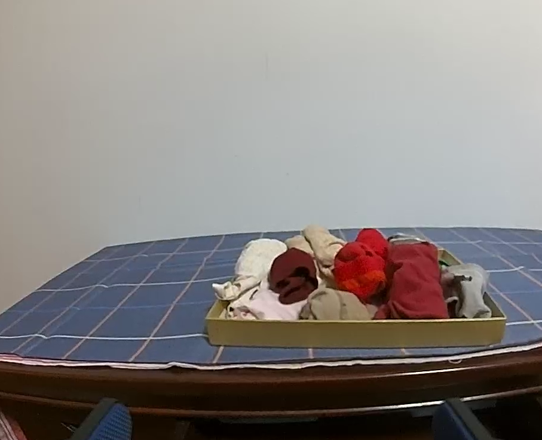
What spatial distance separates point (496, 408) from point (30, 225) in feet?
3.64

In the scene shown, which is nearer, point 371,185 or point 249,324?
point 249,324

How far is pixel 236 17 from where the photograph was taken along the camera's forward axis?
73.0cm

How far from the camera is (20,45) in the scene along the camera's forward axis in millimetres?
765

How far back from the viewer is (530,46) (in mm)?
672

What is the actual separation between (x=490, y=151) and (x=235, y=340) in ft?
2.42

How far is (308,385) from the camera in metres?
0.27

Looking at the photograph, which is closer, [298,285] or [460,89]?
[298,285]

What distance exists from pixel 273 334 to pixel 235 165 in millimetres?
533

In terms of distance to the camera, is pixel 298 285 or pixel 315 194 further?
pixel 315 194

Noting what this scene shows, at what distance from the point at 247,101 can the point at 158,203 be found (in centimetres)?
30.5

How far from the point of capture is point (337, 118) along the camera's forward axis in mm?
758

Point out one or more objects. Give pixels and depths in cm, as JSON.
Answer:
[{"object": "blue checked cloth", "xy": [122, 301], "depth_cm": 46.7}]

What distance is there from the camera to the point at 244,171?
0.80 metres

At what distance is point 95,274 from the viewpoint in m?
0.61

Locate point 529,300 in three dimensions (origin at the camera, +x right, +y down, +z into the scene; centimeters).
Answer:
(32.4, 8.3, 36.8)

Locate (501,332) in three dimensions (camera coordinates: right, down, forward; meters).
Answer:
(0.213, 0.093, 0.276)

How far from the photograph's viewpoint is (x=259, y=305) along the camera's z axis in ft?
1.11
